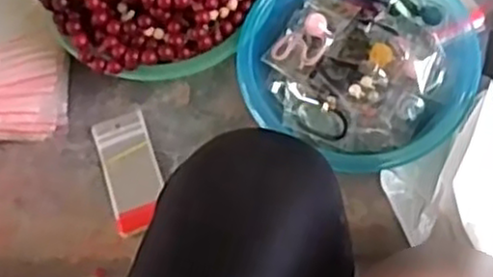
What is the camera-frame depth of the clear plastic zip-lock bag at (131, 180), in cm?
71.5
